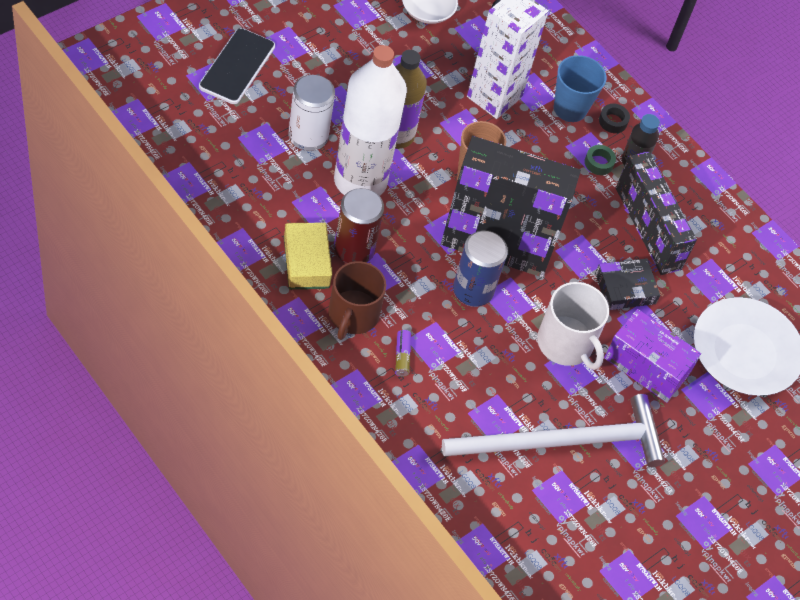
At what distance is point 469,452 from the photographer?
233.6cm

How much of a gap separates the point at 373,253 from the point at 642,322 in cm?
43.1

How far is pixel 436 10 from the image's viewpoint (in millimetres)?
2804

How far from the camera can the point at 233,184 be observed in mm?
2554

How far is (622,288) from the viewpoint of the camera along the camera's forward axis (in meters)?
2.510

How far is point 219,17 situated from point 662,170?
31.49 inches

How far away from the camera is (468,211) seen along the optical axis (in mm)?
2451

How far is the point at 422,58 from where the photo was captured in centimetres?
274.6

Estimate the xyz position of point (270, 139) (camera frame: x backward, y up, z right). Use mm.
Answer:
(-2612, 263, -212)

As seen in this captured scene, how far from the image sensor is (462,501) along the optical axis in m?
2.309

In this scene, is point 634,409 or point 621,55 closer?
point 634,409

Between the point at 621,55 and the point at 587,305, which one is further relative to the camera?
the point at 621,55

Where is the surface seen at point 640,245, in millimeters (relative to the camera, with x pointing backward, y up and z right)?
(-2594, 89, 392)

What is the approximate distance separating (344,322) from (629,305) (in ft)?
1.550

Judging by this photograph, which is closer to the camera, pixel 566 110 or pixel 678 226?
pixel 678 226

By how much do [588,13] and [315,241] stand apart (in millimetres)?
1754

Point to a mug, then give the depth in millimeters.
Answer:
[356,298], 2465 millimeters

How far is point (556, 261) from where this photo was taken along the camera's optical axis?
255.6 cm
